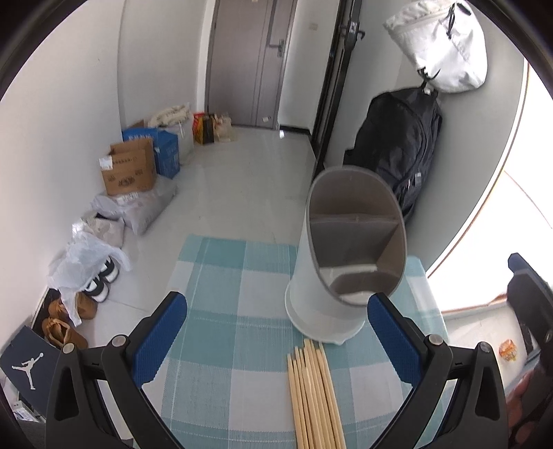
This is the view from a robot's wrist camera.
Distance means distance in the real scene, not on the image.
> What's the spatial distance between point (x=124, y=354) and point (x=370, y=71)?
About 1176 millimetres.
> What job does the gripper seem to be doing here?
It seems to be handling the chopsticks lying by the white holder on the table.
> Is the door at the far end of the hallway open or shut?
Shut
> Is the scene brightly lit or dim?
The scene is brightly lit, with the hallway and table clearly visible.
